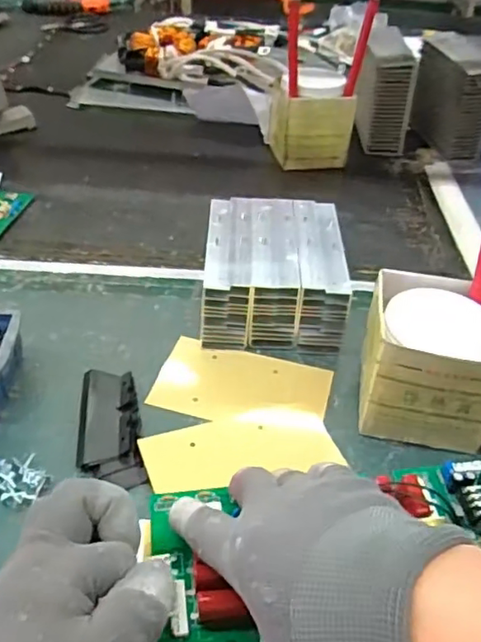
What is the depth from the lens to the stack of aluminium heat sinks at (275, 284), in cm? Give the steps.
Edge pixels: (275, 198), (275, 348)
Actual span across the view: about 16.4 cm
Span in pixels = 348 - 198 = 150 px
Focal length: about 580 px
Distance = focal length * actual span / span in pixels = 580 * 16.4 / 150 = 63.4 cm
